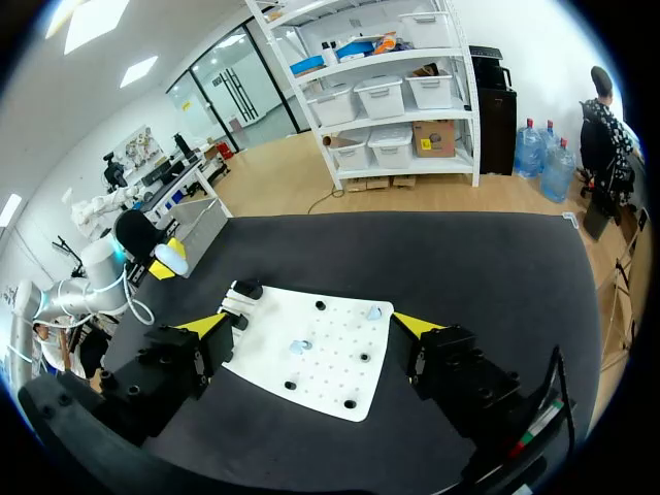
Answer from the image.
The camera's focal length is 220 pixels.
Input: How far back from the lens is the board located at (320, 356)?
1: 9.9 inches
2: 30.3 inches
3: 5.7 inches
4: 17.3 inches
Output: 1
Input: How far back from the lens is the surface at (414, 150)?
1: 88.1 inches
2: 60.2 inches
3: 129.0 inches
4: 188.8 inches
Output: 2
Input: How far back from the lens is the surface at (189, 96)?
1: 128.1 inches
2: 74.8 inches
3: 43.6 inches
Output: 1
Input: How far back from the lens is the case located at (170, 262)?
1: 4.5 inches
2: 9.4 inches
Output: 2
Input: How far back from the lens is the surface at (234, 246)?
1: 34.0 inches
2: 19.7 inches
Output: 2
